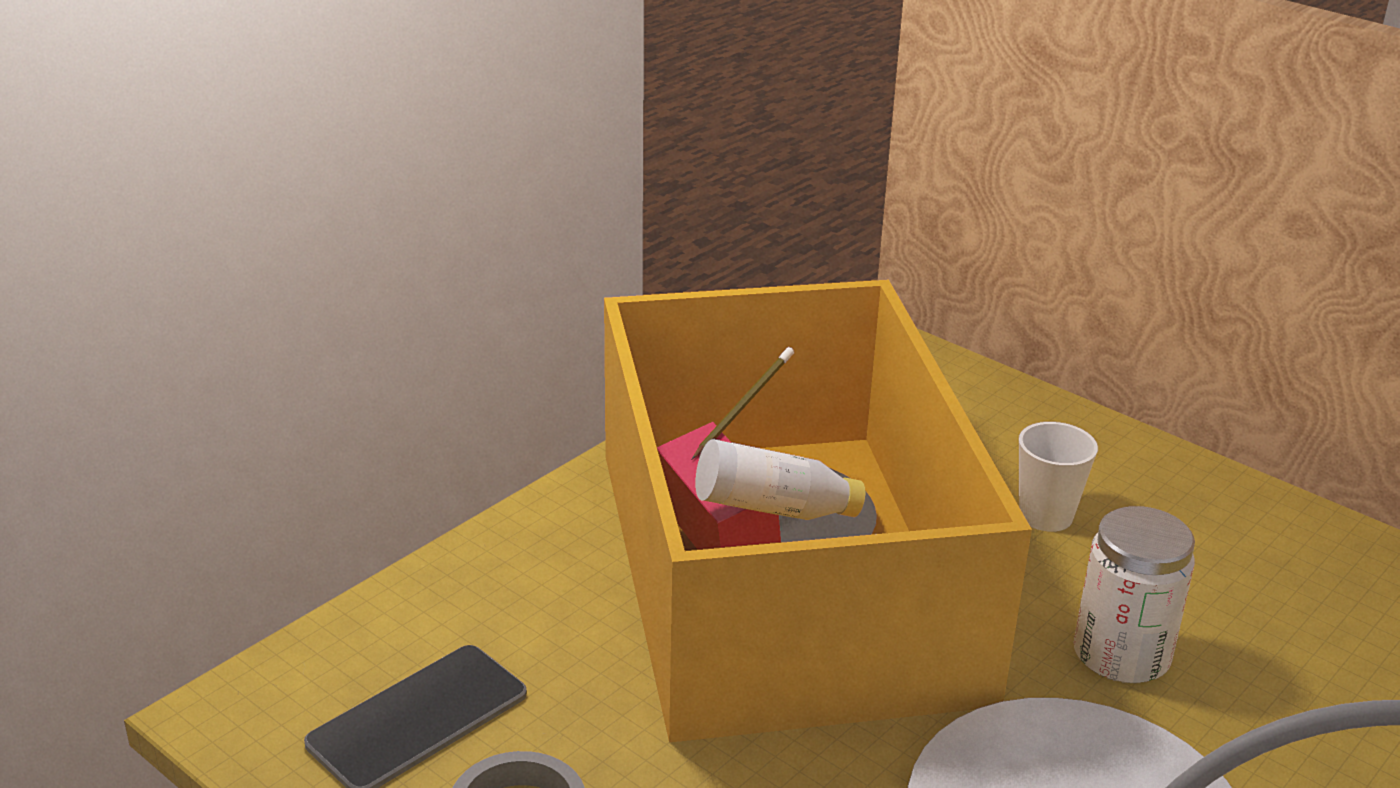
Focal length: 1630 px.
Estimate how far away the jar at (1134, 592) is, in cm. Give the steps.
Actual size ≈ 13.7 cm
Endpoints: (1117, 680), (1152, 508)
Apparent size = sqrt((1152 - 1117)^2 + (680 - 508)^2) = 176 px
Depth = focal length * actual size / apparent size = 1630 * 13.7 / 176 = 126.9 cm
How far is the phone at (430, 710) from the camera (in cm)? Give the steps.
Actual size ≈ 15.6 cm
Endpoints: (327, 768), (504, 669)
Apparent size = sqrt((504 - 327)^2 + (768 - 669)^2) = 203 px
Depth = focal length * actual size / apparent size = 1630 * 15.6 / 203 = 125.3 cm
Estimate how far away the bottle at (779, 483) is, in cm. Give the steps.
Actual size ≈ 13.7 cm
Endpoints: (697, 467), (864, 500)
Apparent size = sqrt((864 - 697)^2 + (500 - 467)^2) = 170 px
Depth = focal length * actual size / apparent size = 1630 * 13.7 / 170 = 131.4 cm
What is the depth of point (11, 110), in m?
1.318
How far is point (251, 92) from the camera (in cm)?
148.9
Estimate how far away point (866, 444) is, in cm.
155.3
